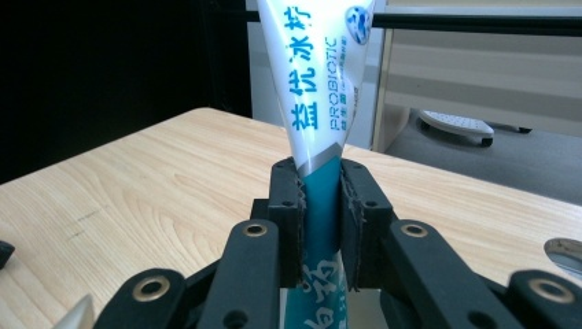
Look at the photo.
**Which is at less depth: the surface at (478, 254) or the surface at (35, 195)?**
The surface at (478, 254).

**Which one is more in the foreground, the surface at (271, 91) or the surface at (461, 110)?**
The surface at (461, 110).

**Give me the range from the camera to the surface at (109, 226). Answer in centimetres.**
28.9 centimeters.

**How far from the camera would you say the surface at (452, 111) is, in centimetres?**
120.9 centimeters.

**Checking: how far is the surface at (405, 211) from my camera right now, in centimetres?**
29.7 centimeters.

